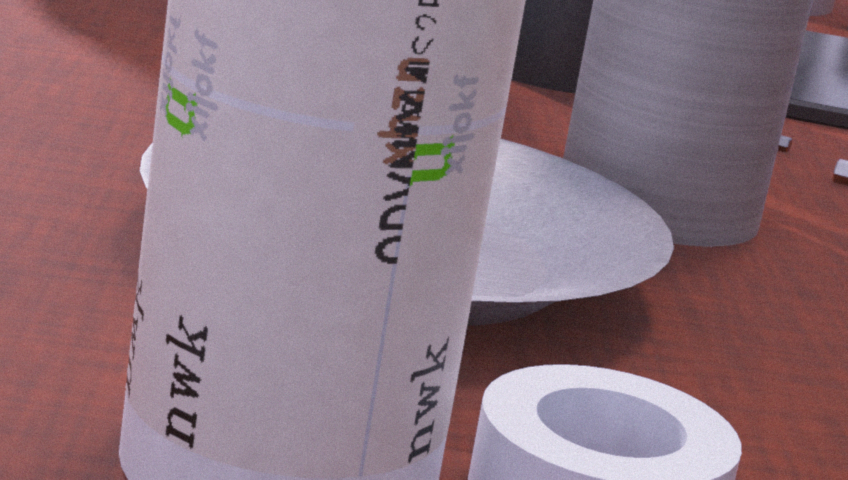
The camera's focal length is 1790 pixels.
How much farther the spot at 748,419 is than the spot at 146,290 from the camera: 88 mm.
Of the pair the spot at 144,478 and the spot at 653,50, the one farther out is the spot at 653,50.
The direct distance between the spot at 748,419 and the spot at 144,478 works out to 157 mm.
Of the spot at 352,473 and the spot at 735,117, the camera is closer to the spot at 352,473.
